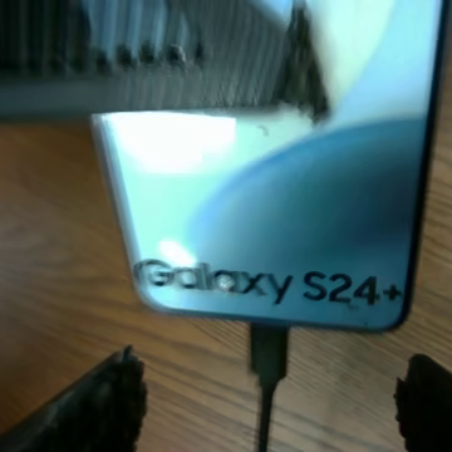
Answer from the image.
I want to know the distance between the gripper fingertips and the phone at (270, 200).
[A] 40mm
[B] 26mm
[A]

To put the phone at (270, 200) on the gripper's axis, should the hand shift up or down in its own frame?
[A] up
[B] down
[A]

